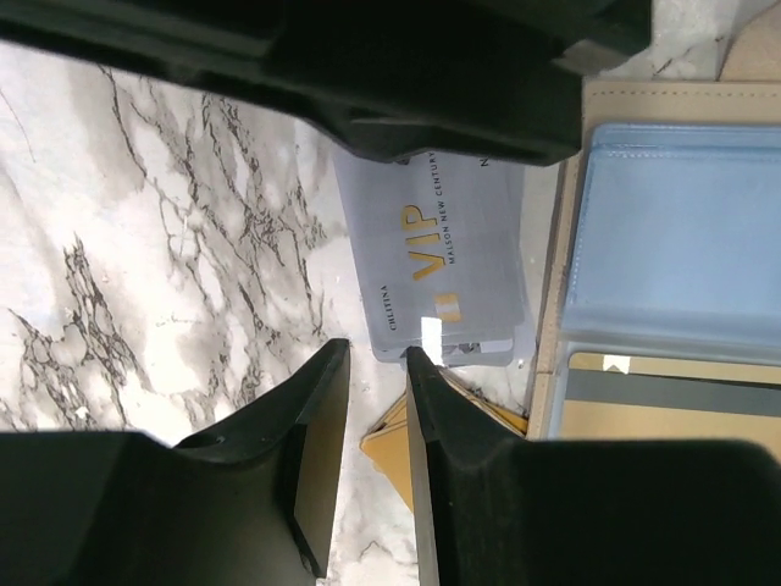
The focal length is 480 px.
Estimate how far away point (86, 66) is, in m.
0.17
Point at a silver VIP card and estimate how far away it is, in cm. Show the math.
Location: (435, 219)
Edges: (356, 262), (519, 249)
Size in the image = √((519 - 356)² + (262 - 249)²) = 164 px
Physical size ≈ 5.8 cm
Depth = focal length · physical size / size in the image = 480 · 5.8 / 164 = 17.0 cm
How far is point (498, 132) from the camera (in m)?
0.07
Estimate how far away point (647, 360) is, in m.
0.17
